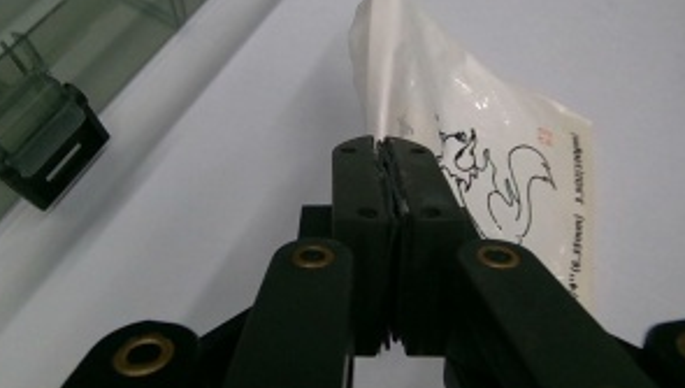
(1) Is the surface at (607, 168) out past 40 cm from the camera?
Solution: nope
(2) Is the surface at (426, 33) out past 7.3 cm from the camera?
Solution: yep
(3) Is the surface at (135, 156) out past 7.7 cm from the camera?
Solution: yep
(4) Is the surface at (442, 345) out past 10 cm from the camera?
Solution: nope
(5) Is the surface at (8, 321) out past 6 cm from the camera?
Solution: yep
